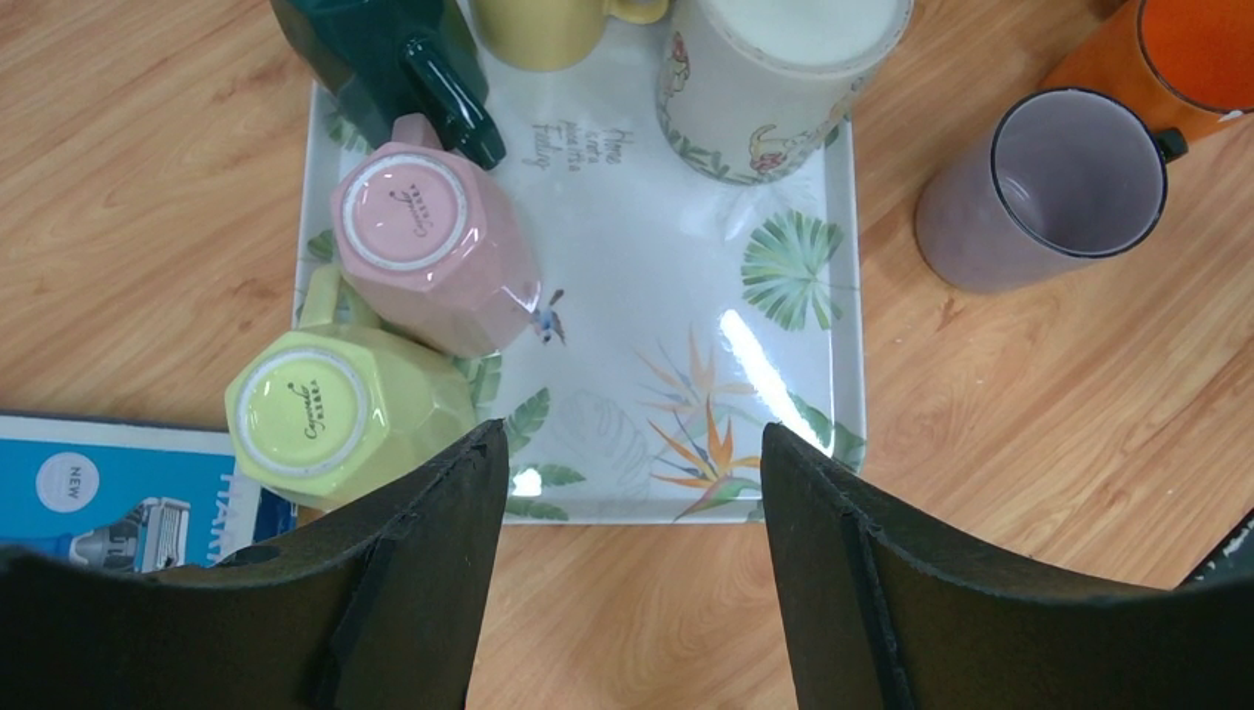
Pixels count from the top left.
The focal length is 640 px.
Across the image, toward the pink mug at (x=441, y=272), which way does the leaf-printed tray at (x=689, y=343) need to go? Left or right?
Left.
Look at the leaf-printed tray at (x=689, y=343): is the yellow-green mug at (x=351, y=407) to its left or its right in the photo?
Left.
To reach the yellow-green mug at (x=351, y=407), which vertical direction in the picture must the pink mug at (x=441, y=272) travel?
Down.
